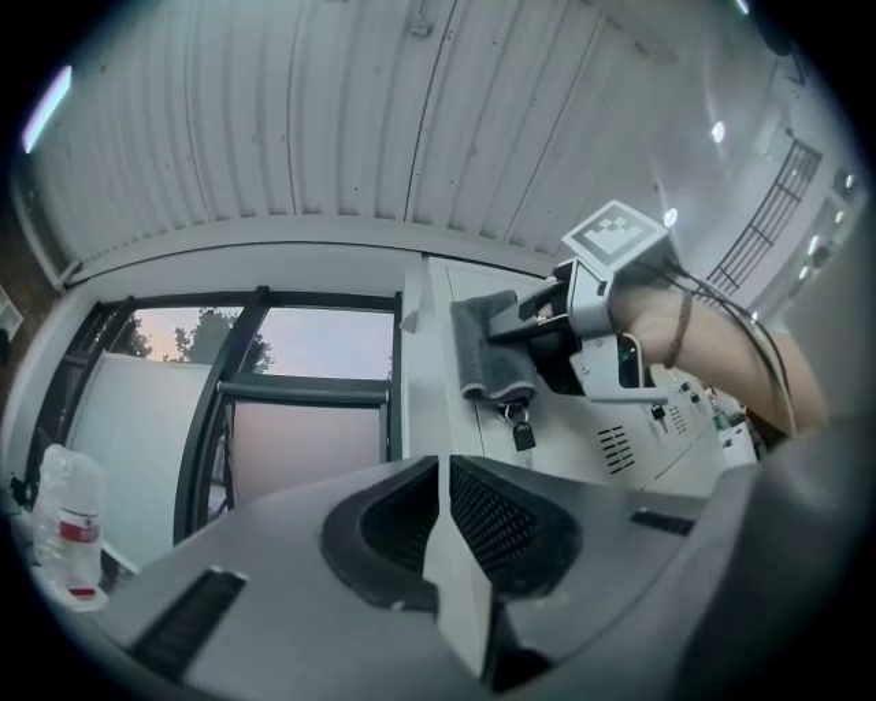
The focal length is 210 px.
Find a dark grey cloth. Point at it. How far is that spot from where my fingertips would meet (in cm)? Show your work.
Where the fingertips would meet: pixel (455, 446), depth ≈ 11.0 cm
Dark grey cloth: pixel (497, 373), depth ≈ 20.6 cm
Forward = object depth - fingertip depth = 20.6 - 11.0 = 9.6 cm
Right of the fingertips ≈ 4.9 cm
Down from the fingertips ≈ -3.1 cm
Distance = √(forward² + right² + down²) = √(9.6² + 4.9² + (-3.1)²) = 11.2 cm
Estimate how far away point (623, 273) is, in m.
0.110
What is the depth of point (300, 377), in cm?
86.5
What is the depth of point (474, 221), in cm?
128.8
